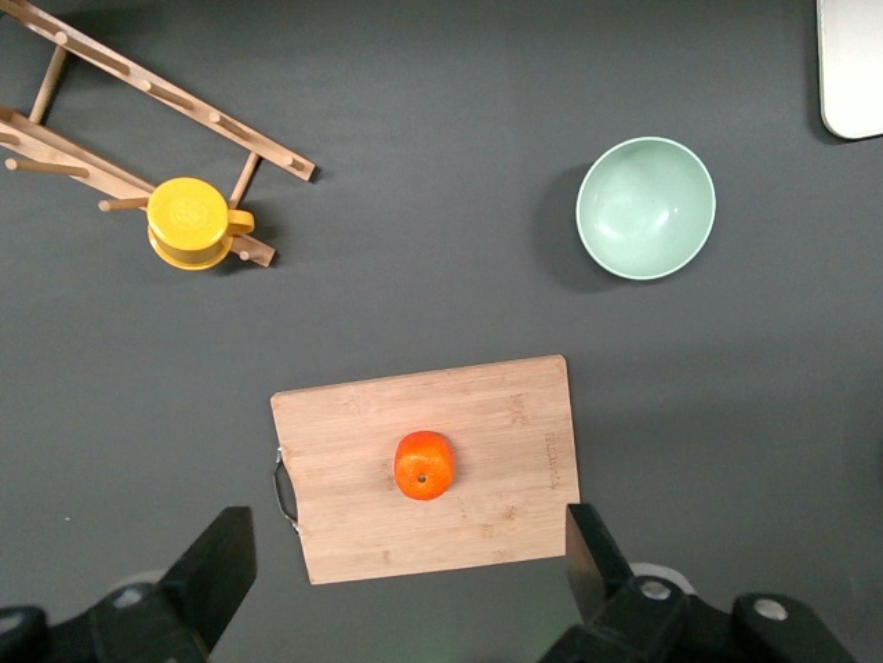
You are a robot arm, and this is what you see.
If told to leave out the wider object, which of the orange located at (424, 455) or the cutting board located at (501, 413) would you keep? The orange.
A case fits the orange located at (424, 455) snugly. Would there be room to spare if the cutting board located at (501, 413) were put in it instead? No.
